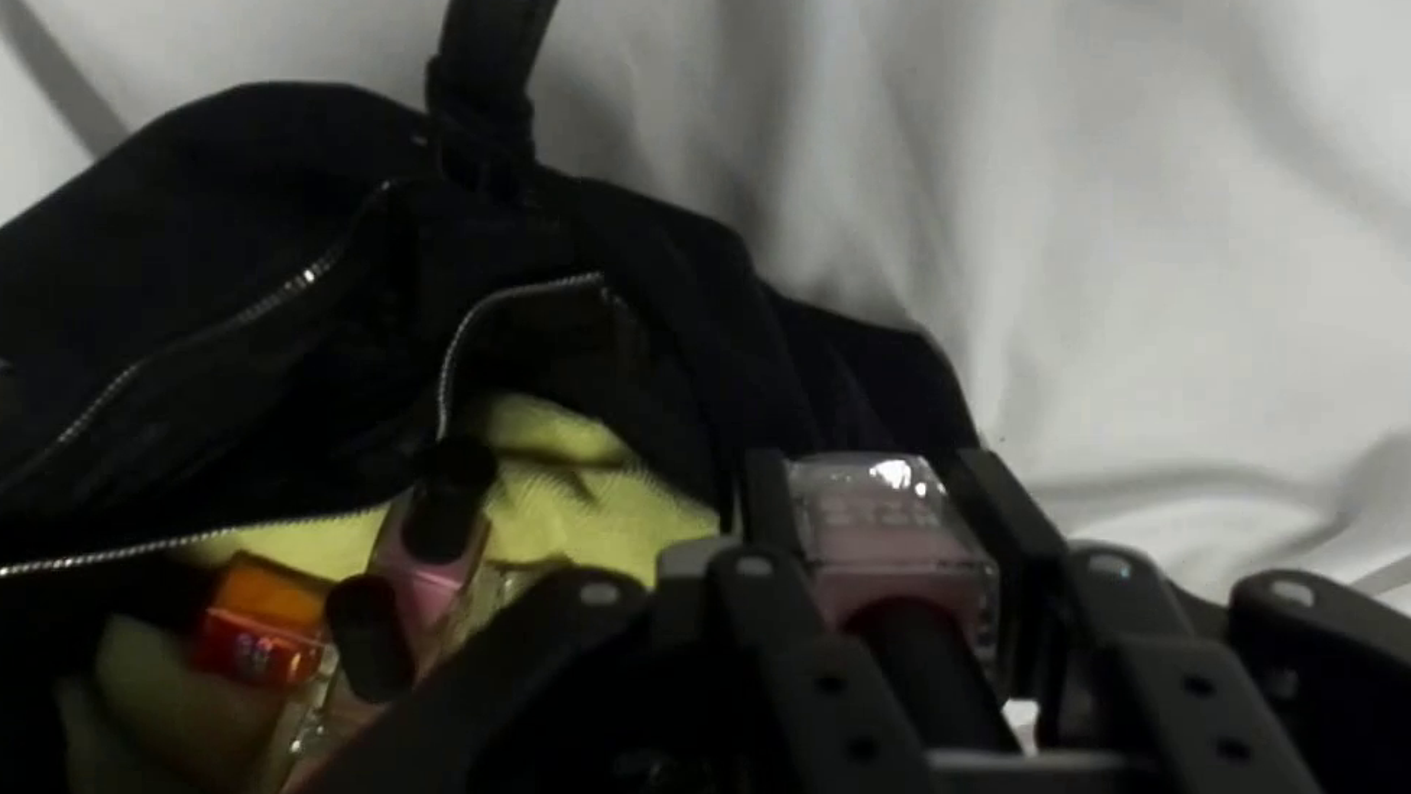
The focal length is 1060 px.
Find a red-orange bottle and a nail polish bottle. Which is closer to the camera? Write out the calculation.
Red-orange bottle: at (258, 628), depth ≈ 29.6 cm
Nail polish bottle: at (899, 563), depth ≈ 14.1 cm
Comparison: 14.1 < 29.6
Closer: nail polish bottle
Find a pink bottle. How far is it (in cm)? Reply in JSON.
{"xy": [430, 577], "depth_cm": 27.2}
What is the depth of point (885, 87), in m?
0.28
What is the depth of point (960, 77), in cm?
27.8
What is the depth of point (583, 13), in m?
0.27
